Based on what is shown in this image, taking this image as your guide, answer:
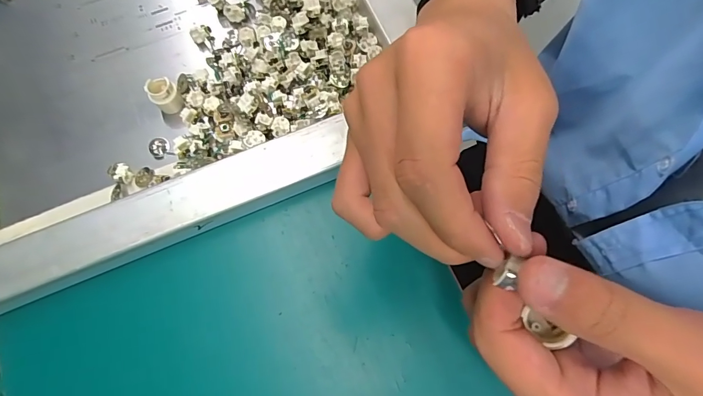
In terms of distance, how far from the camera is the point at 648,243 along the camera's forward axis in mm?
254

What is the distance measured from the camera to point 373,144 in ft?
0.475

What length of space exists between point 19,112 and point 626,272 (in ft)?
1.534

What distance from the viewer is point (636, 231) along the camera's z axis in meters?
0.260

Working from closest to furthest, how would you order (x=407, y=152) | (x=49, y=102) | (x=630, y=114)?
(x=407, y=152) < (x=630, y=114) < (x=49, y=102)

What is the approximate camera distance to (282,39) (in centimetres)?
31.9

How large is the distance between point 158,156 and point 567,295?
0.293 m

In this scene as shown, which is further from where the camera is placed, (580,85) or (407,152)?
(580,85)

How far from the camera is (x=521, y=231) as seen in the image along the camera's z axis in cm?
13.5

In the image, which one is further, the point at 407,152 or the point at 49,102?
the point at 49,102

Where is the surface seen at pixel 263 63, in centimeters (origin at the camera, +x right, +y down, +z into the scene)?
(-7.0, -10.7, 32.0)

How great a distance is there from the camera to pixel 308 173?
11.04 inches

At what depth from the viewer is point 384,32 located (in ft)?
1.030

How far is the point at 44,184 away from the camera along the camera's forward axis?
0.306 metres

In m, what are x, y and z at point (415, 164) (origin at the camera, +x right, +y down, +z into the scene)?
(0.020, -0.011, 0.126)

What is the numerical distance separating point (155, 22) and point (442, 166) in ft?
1.086

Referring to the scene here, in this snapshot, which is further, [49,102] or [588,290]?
[49,102]

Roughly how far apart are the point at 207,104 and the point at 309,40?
9.6 centimetres

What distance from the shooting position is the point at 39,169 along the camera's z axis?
1.018 feet

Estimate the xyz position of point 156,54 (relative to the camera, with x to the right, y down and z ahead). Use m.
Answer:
(-0.164, -0.120, 0.338)

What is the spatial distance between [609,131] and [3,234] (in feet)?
1.466

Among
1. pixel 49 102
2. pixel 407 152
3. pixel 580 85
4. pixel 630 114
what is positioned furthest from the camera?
pixel 49 102

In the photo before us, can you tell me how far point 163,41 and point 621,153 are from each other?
0.367 metres
